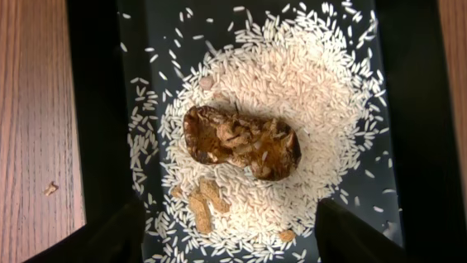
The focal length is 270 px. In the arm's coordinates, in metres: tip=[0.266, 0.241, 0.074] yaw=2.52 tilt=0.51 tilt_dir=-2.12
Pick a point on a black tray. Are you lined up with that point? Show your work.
Black tray: at (426, 163)
Spot straight below the gripper: (233, 175)
Offset right in the image: about 0.104 m
Offset up in the image: about 0.011 m
Image right, in the arm's axes = (cos(yaw), sin(yaw)) = (cos(2.52), sin(2.52)) = (-0.813, 0.582)
Image up, in the arm's axes = (-sin(yaw), cos(yaw)) = (-0.582, -0.813)
Move = offset right * image right + offset up * image up = 0.104 * (-0.813, 0.582) + 0.011 * (-0.582, -0.813) = (-0.091, 0.052) m
New position = tip + move = (0.266, 0.241) + (-0.091, 0.052) = (0.175, 0.293) m
Distance to move = sqrt((-0.091)^2 + 0.052^2) = 0.105 m
Lined up (within 0.02 m)? 0.105 >= 0.02, so no
